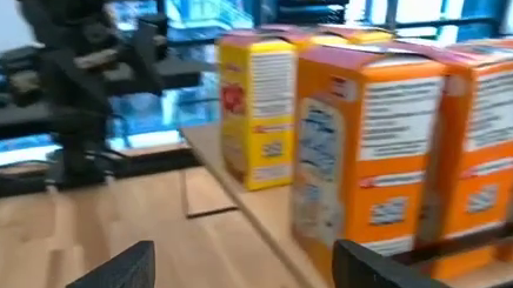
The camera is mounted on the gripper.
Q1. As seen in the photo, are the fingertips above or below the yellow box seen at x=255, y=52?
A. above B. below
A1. B

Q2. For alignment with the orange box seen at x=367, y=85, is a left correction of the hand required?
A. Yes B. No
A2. B

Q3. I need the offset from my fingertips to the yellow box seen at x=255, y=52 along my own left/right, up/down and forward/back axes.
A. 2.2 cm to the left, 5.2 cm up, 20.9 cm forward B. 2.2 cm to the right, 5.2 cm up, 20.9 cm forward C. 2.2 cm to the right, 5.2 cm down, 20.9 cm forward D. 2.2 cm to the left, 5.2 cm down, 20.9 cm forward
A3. B

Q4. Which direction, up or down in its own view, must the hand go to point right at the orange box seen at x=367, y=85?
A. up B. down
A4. A

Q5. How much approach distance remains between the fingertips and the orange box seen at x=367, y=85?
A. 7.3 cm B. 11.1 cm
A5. A

